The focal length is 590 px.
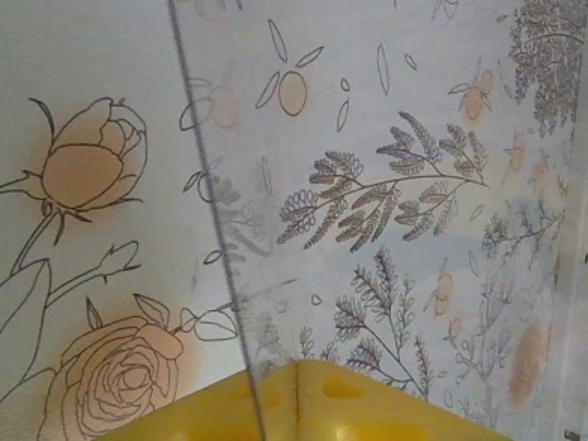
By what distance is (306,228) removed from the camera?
5.18 inches

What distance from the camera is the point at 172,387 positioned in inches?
4.33

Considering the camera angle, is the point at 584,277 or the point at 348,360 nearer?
the point at 348,360

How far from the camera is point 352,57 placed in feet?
0.440

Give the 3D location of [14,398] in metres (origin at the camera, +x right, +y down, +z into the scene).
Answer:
(-0.041, 0.026, 0.087)

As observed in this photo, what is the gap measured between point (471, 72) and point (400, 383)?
98mm

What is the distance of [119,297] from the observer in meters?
0.097

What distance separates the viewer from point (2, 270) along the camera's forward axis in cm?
8.1

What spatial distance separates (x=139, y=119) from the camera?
9.4cm

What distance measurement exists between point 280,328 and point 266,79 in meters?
0.054

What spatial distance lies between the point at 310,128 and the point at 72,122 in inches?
2.19

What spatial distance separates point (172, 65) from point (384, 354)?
0.107 metres

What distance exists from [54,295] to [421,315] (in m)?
0.123

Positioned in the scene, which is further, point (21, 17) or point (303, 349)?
point (303, 349)

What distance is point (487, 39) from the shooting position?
189 millimetres

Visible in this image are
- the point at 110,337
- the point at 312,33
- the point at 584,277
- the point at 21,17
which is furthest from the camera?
the point at 584,277

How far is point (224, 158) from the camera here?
109mm

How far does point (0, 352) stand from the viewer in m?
0.084

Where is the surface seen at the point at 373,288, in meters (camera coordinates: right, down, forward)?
(0.021, 0.018, 0.159)

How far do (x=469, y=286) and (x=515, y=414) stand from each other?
0.323 ft

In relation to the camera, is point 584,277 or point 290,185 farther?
point 584,277

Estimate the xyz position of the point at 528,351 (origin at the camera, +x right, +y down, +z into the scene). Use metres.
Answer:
(0.107, 0.059, 0.272)

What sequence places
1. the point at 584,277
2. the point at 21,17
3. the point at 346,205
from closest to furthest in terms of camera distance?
the point at 21,17
the point at 346,205
the point at 584,277
